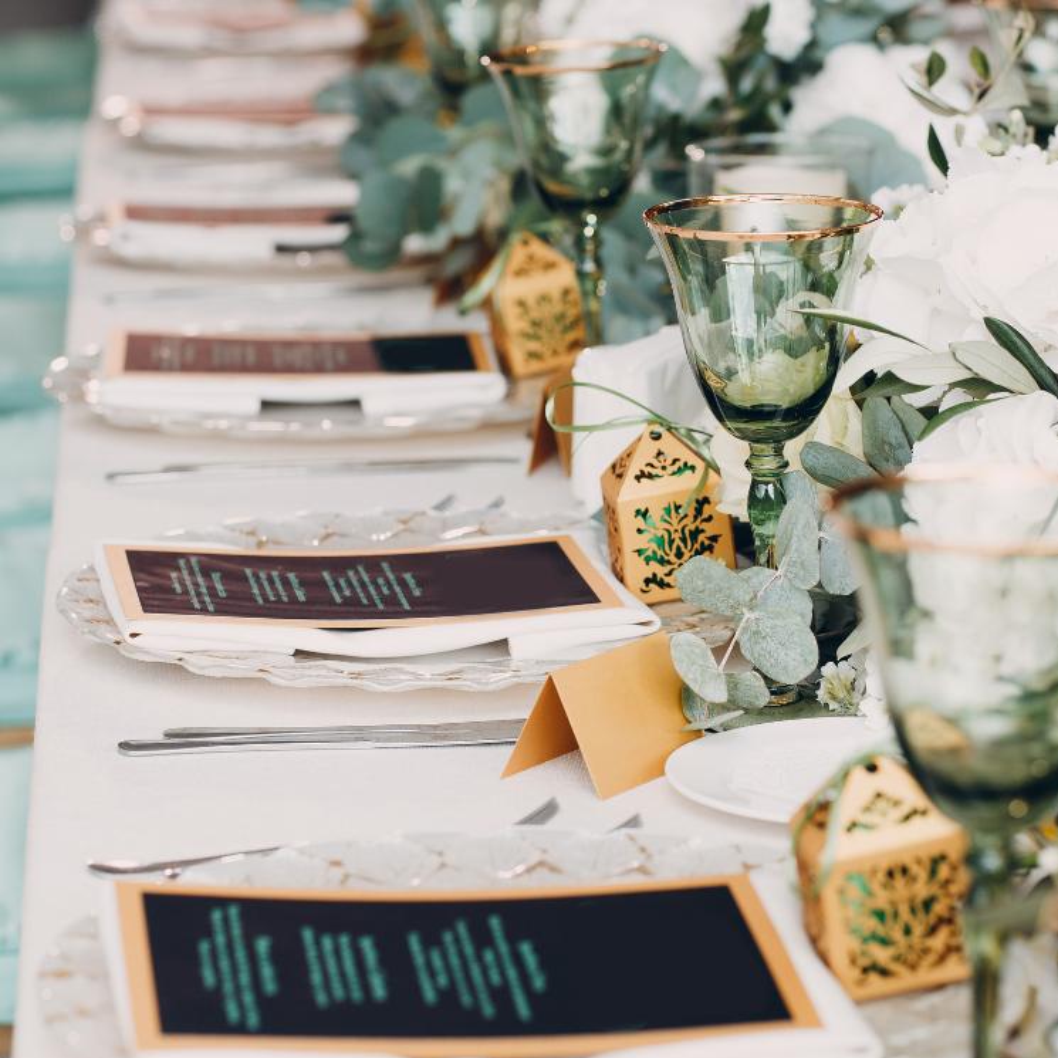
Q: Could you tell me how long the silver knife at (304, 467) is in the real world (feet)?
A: 0.8 ft
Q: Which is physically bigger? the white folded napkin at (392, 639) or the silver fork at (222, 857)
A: the white folded napkin
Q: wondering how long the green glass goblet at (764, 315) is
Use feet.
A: 0.5 ft
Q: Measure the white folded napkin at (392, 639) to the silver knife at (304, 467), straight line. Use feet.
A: 1.1 ft
